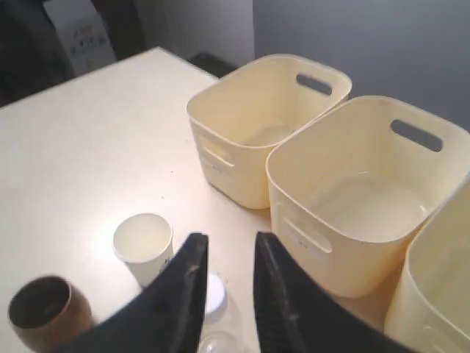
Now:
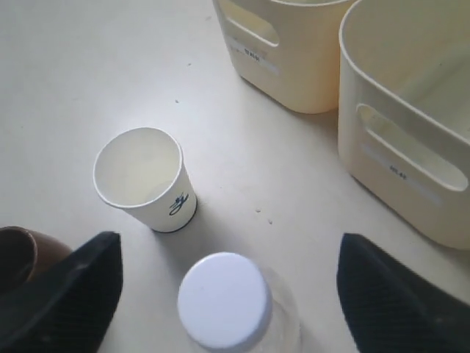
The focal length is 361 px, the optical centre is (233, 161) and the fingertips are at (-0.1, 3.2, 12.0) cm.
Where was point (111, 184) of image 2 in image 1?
[124, 247]
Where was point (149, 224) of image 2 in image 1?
[140, 281]
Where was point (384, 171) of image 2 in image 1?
[296, 245]
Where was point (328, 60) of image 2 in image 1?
[263, 177]
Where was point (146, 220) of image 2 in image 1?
[140, 277]
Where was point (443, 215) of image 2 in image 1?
[328, 271]
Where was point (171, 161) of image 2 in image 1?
[164, 235]
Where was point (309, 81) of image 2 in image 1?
[253, 188]
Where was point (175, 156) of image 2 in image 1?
[167, 232]
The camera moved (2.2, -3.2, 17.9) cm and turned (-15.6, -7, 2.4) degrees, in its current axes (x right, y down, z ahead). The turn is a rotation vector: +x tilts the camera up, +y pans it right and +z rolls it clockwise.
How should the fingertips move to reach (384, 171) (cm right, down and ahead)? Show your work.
In image 1: (296, 245)
Lens distortion: small
With the camera's turn undone = (296, 245) rotated by (15.6, 7, -2.4) degrees = (342, 142)
Disparity in x = 342 − 384 = -42 px
Pixels from centre = 342 − 233 = 109 px
Depth = (focal length × move right − pixels from centre × move ahead) ÷ disparity = (361 × 2.2 − 109 × 17.9) ÷ (-42) = (794.2 − 1951.1) ÷ (-42) = -1156.9 ÷ (-42) = 27.5 cm
Right of the camera = (x − centre x) × depth ÷ focal length = (384 − 233) × 27.5 ÷ 361 = 11.5 cm
Down from the camera = (y − centre y) × depth ÷ focal length = (171 − 161) × 27.5 ÷ 361 = 0.8 cm
Offset = (right, down, depth) − fingertips = (11.5, 0.8, 27.5) − (-0.1, 3.2, 12.0) = (11.6, -2.4, 15.5) cm
Would closing now pinch that exact spot? no
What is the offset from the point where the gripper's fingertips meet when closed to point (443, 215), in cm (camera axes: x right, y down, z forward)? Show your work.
In image 1: (328, 271)
Lens distortion: small
With the camera's turn undone = (328, 271) rotated by (15.6, 7, -2.4) degrees = (374, 167)
Disparity in x = 374 − 443 = -69 px
Pixels from centre = 374 − 233 = 141 px
Depth = (focal length × move right − pixels from centre × move ahead) ÷ disparity = (361 × 2.2 − 141 × 17.9) ÷ (-69) = (794.2 − 2523.9) ÷ (-69) = -1729.7 ÷ (-69) = 25.1 cm
Right of the camera ≈ 14.4 cm
Down from the camera ≈ 3.8 cm
Offset = (right, down, depth) − fingertips = (14.4, 3.8, 25.1) − (-0.1, 3.2, 12.0) = (14.5, 0.6, 13.1) cm
Would closing now pinch that exact spot? no
